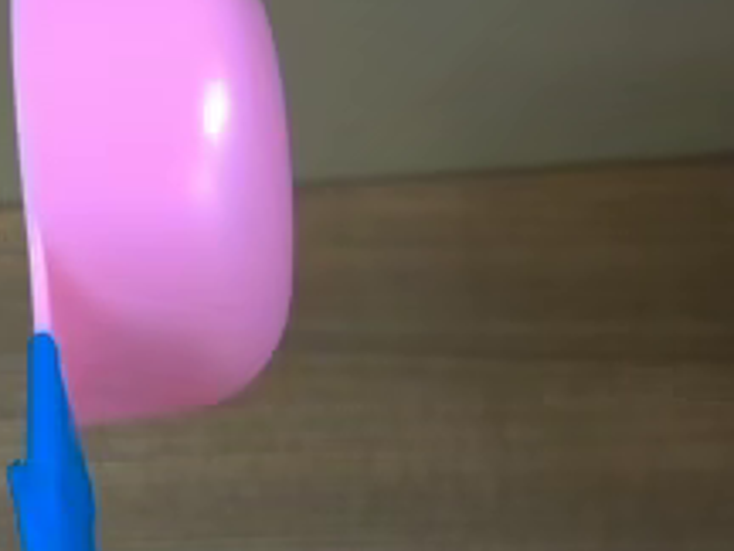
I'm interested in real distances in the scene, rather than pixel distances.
Q: How far do you reckon the spot at pixel column 300, row 212 is from the spot at pixel column 137, row 515? Answer in a sentence.
A: The 3D distance between the spot at pixel column 300, row 212 and the spot at pixel column 137, row 515 comes to 0.206 meters.
Q: In this image, which is closer: the spot at pixel column 147, row 301 or the spot at pixel column 300, row 212? Answer in a sentence.
A: Comparing how far the spot at pixel column 147, row 301 and the spot at pixel column 300, row 212 are from the camera, the nearer is the spot at pixel column 147, row 301.
Q: in the picture how much farther away the spot at pixel column 728, row 79 is than the spot at pixel column 168, row 249
Answer in a sentence.
A: The spot at pixel column 728, row 79 sits deeper in the scene than the spot at pixel column 168, row 249, by 0.538 meters.
Q: Please report the distance between the lens and the spot at pixel column 718, row 386. Answer in a sentence.
A: The spot at pixel column 718, row 386 has a depth from the camera of 0.602 meters.
Q: From this vantage point, how far off is the spot at pixel column 654, row 484? Answer in a sentence.
A: Looking through the camera, the spot at pixel column 654, row 484 is about 0.563 meters away.
Q: Camera-to-spot at pixel column 137, row 515 range? Answer in a sentence.
A: In this image, the depth of the spot at pixel column 137, row 515 is roughly 0.513 meters.
Q: Between the spot at pixel column 718, row 386 and the spot at pixel column 728, row 79, how far is it? Answer in a sentence.
A: Going straight from the spot at pixel column 728, row 79 to the spot at pixel column 718, row 386 covers 0.166 meters.
Q: Calculate the distance from the spot at pixel column 168, row 249 to the spot at pixel column 654, row 484. Reply in plain English.
A: Straight-line distance, the spot at pixel column 168, row 249 to the spot at pixel column 654, row 484: 0.486 meters.
